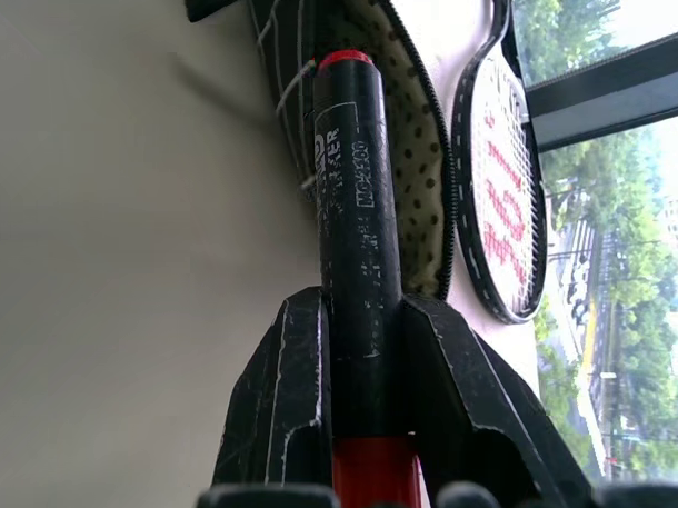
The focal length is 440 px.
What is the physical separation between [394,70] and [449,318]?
12.2 cm

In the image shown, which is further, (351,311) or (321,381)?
(351,311)

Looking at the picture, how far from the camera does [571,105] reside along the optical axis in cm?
93.2

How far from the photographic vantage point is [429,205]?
0.581 ft

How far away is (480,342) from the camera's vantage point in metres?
0.073

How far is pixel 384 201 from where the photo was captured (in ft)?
0.332

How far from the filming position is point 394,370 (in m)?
0.082

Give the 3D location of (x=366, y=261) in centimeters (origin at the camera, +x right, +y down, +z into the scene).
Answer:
(0.6, 0.2, 9.3)

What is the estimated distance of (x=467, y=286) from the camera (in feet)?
1.510

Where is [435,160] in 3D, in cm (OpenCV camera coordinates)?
(3.8, -3.7, 17.3)

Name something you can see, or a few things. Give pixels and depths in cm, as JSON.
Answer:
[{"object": "red marker", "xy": [350, 178], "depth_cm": 10.1}]

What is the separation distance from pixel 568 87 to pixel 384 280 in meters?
1.026

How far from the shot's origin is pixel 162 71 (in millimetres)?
193

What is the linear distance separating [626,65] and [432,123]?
37.77 inches

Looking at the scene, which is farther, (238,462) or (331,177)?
(331,177)

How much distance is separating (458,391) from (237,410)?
32 millimetres

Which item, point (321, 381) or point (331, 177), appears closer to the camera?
point (321, 381)

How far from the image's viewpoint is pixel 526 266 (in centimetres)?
55.3
